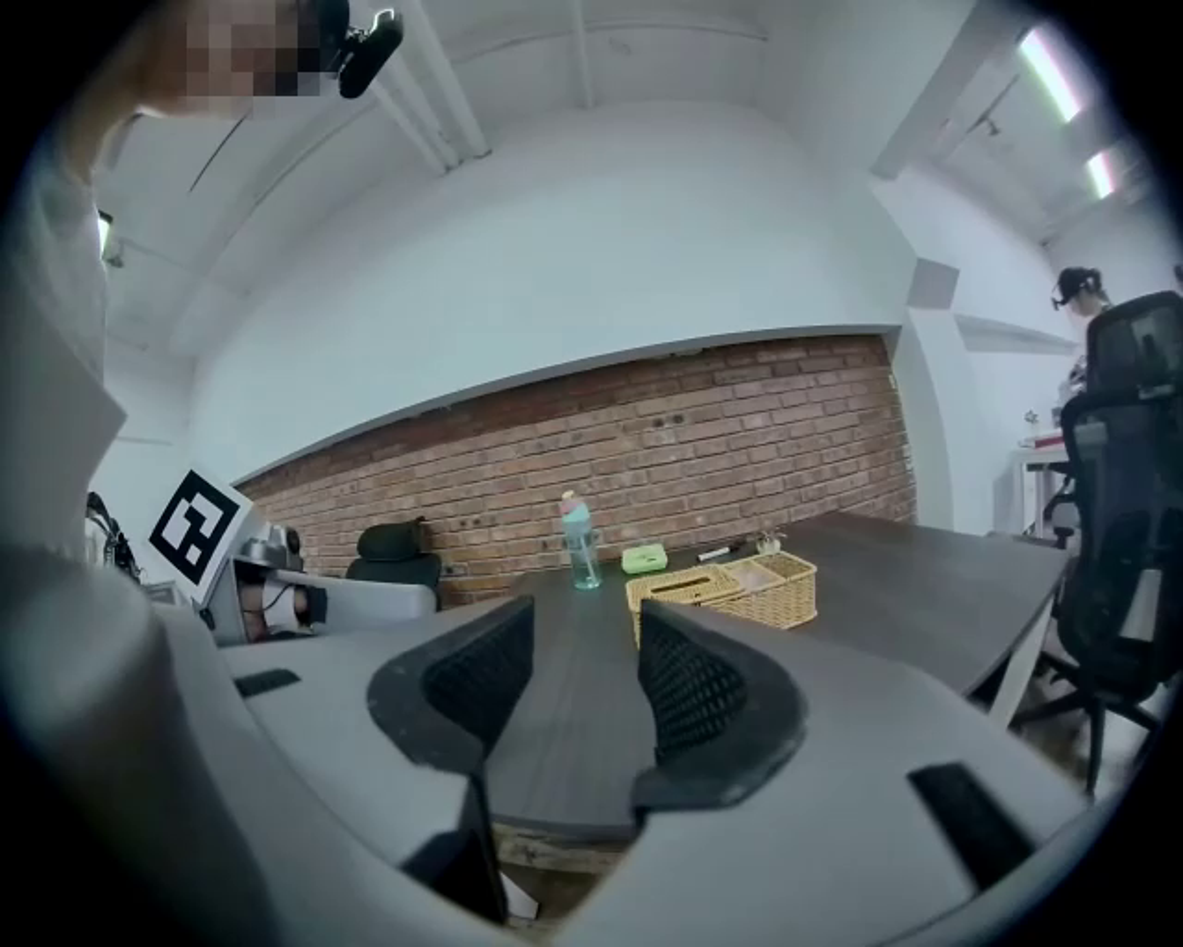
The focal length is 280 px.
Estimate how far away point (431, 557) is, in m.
0.868
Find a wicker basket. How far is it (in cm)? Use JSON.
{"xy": [705, 583], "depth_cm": 41.9}
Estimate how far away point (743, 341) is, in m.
0.848
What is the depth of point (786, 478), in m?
0.887
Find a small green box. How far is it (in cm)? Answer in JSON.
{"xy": [638, 561], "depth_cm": 80.3}
